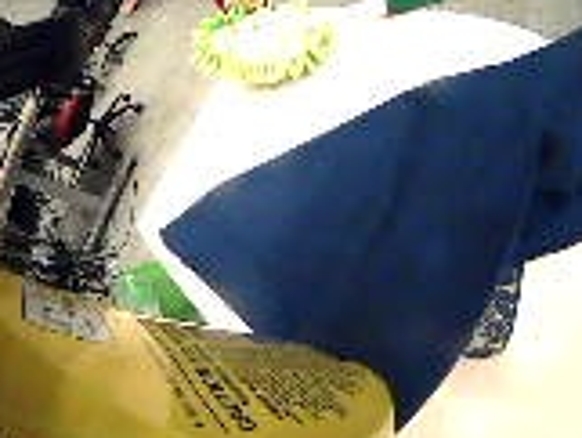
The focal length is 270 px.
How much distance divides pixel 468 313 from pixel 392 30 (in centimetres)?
30.9

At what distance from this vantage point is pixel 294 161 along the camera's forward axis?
0.186 metres

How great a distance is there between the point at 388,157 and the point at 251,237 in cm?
10.7

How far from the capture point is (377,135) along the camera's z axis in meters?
0.153

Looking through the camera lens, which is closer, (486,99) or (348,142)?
(486,99)

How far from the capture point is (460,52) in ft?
0.745

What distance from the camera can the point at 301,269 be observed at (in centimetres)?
17.5

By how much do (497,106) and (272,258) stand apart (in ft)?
0.512

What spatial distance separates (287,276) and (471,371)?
0.537ft

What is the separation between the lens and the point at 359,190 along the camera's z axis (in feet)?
0.520

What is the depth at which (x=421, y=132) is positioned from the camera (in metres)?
0.134

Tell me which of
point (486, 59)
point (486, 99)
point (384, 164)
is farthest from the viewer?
point (486, 59)

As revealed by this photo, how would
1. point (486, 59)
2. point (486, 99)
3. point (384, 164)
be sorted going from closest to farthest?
1. point (486, 99)
2. point (384, 164)
3. point (486, 59)

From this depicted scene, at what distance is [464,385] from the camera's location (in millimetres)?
175

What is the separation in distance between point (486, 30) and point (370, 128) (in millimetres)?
226

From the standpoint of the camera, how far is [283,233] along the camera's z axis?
7.14 inches

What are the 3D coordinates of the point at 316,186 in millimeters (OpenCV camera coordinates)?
(16, -20, 172)

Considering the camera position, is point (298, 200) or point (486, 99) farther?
point (298, 200)

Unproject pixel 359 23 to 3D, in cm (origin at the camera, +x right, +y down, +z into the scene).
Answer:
(9.5, -24.7, 29.3)

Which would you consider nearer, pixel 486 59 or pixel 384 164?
pixel 384 164

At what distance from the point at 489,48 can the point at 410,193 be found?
0.226 m

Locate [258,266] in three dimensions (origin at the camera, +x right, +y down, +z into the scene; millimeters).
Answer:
(-22, 33, 191)

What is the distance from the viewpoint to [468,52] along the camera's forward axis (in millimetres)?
223
